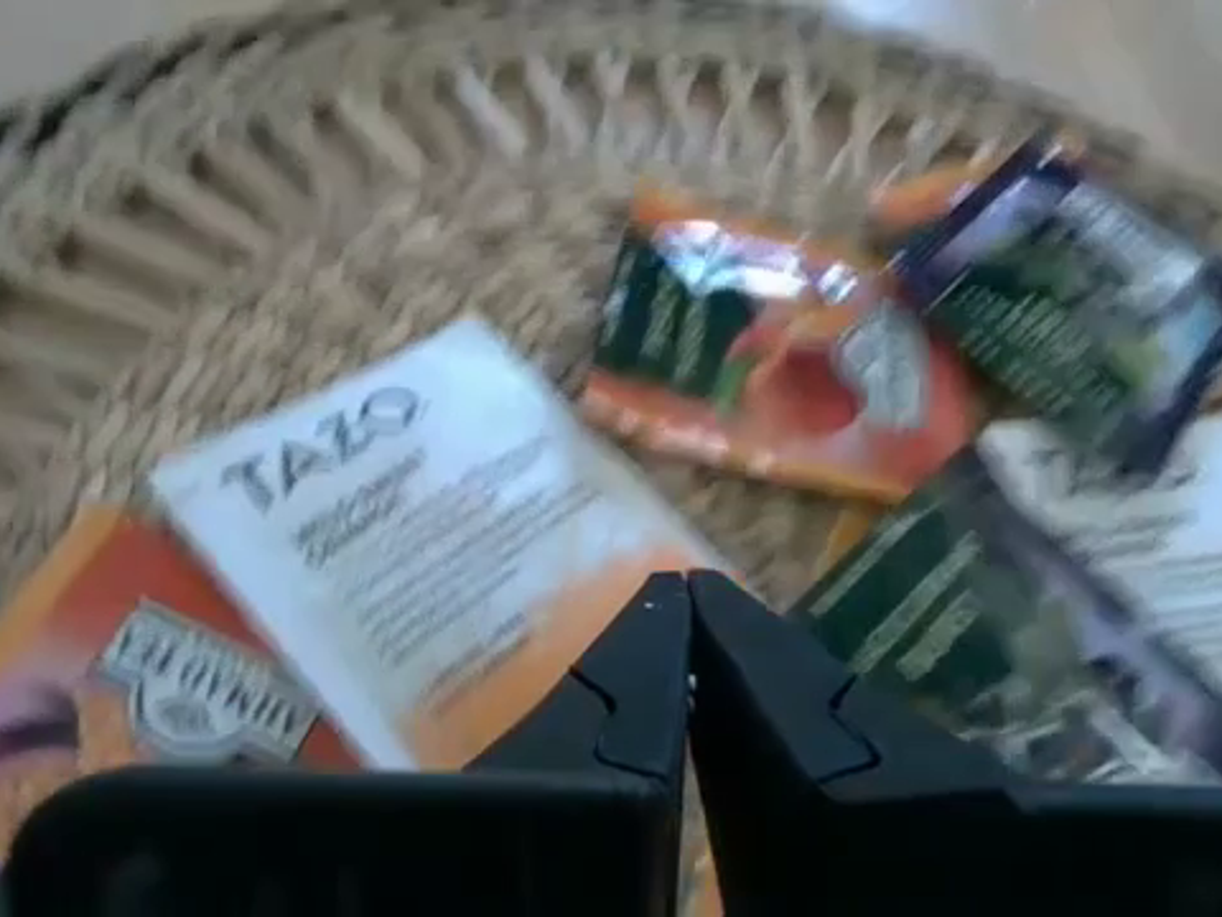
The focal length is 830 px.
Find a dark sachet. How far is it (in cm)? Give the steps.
Position in the image: (1095, 309)
Edge pixels: (953, 209), (1207, 384)
Apparent span = sqrt((1207 - 953)**2 + (384 - 209)**2) = 308 px
Actual span ~ 6.4 cm
Distance from the camera = focal length * actual span / apparent span = 830 * 6.4 / 308 = 17.2 cm
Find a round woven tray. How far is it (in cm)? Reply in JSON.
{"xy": [314, 179], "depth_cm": 17.9}
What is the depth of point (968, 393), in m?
0.164
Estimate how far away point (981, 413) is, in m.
0.161
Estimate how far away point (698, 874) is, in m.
0.118
